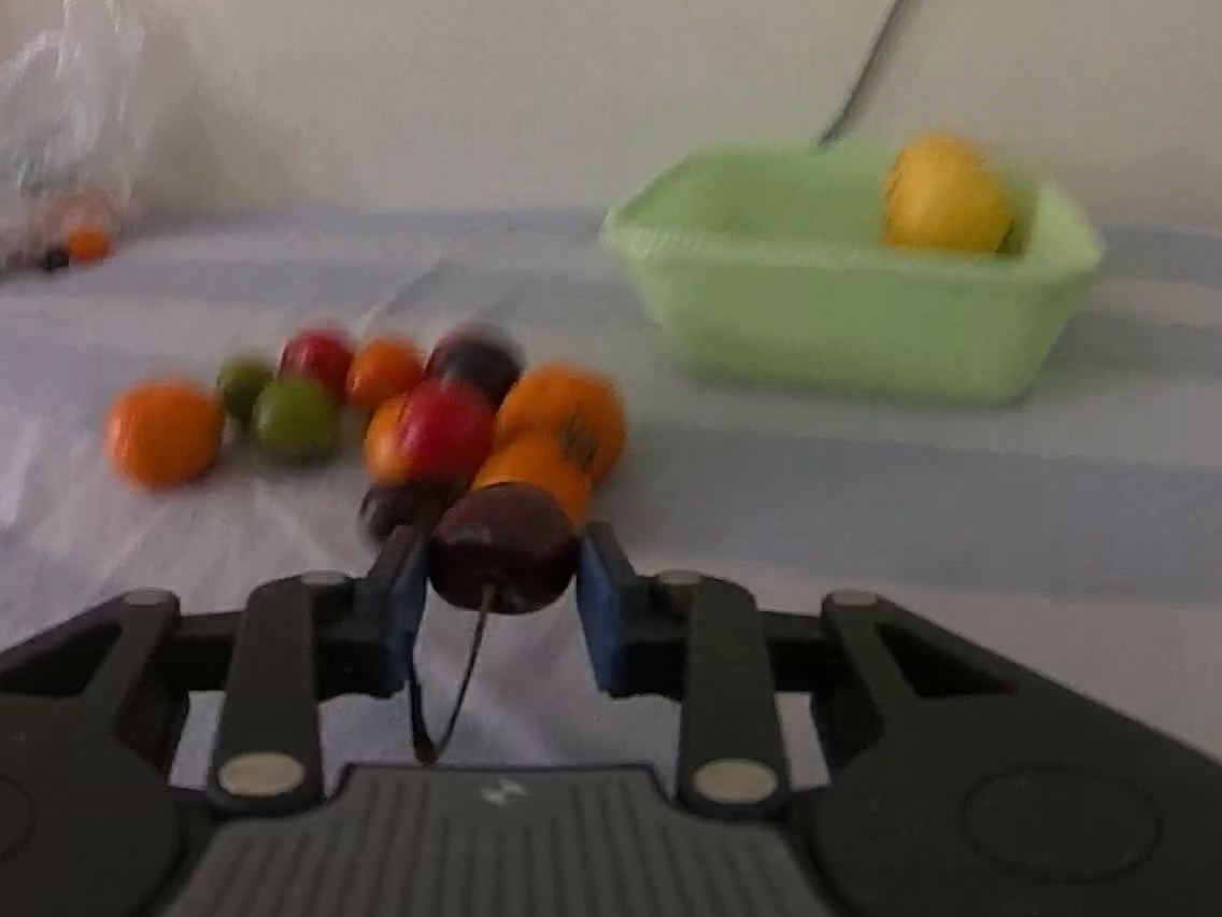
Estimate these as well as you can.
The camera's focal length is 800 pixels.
Which way should the camera pan to bring the plastic bag at (x=41, y=161) to the middle of the frame: left or right? left
In a list sorted by increasing x-coordinate, would an object exactly at the image centre come before or after the plastic bag at (x=41, y=161)? after
If the red tomato at (x=448, y=424) were tagged 'small' and the plastic bag at (x=41, y=161) tagged 'large', would the tags be wrong? no
